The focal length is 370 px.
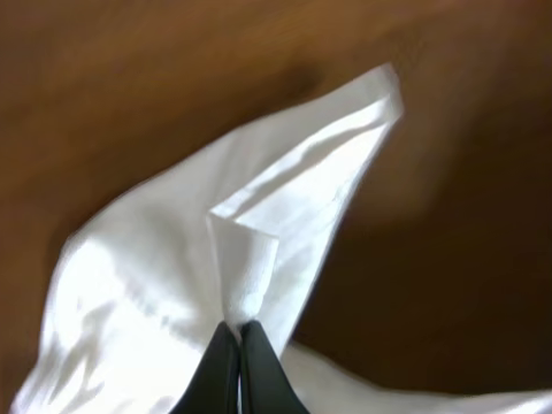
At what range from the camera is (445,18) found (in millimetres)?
224

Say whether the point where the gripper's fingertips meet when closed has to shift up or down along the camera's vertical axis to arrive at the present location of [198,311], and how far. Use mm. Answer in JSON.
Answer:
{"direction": "down", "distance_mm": 31}

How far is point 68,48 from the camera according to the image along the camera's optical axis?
0.215m

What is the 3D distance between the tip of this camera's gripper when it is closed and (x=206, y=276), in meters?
0.136

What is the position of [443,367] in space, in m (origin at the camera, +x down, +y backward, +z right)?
(0.101, -0.242, 0.104)

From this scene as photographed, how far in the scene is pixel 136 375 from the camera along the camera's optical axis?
0.236 meters

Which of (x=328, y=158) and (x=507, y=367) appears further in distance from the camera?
(x=507, y=367)

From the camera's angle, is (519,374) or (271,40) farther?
(519,374)

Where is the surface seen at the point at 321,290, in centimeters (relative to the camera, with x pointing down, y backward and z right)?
(5.2, -23.4, 2.8)

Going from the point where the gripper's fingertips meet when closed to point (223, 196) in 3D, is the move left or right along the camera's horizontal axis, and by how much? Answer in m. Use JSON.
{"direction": "left", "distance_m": 0.022}

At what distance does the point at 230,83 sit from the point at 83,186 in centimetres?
11.1

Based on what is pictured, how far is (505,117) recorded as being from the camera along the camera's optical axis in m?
0.230

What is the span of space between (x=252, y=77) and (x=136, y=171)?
0.090 metres

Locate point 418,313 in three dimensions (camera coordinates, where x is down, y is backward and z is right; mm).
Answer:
(66, -238, 87)

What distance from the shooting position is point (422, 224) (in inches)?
9.19

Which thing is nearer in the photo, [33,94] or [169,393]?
[33,94]

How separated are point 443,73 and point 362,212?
0.093 meters

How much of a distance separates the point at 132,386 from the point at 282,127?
19.2 cm

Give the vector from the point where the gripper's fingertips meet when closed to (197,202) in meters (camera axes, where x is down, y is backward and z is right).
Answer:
(-0.036, -0.128, -0.039)

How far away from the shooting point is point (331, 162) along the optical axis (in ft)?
0.732

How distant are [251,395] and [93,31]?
0.231 m

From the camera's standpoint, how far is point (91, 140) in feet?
0.722

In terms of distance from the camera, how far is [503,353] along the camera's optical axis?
9.55 inches

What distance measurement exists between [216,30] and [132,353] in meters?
0.208

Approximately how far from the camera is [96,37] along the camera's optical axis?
0.706 ft
